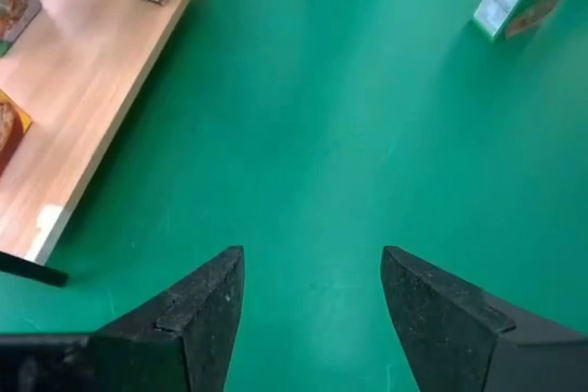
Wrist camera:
Q: Would a straight-line move of 19 cm from the gripper's fingertips be enough to reach the light wooden board @ column 72, row 71?
A: No
Q: Which way across the photo must the light wooden board @ column 72, row 71 be dragged so that it reaches the green cereal box @ column 504, row 16? Answer right or left.
A: right
Q: If the gripper moves 72 cm forward, will its fingertips overshoot the green cereal box @ column 504, row 16?
A: Yes
